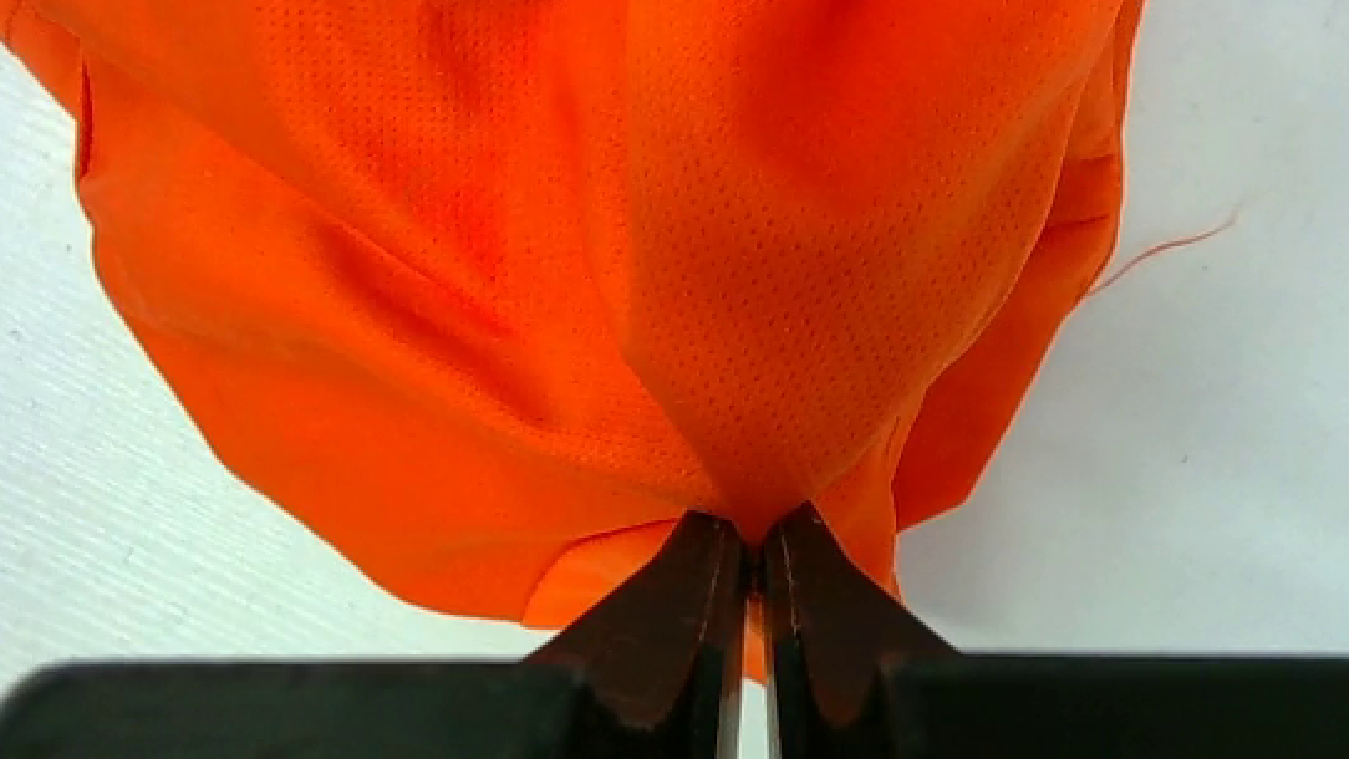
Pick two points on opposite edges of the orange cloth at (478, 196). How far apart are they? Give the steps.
Physical size ≈ 21.4 cm
Opposite edges: (80, 196), (1118, 196)
Apparent size = 1118 − 80 = 1038 px
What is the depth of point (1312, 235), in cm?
23.7
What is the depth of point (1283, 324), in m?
0.24
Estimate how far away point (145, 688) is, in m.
0.03
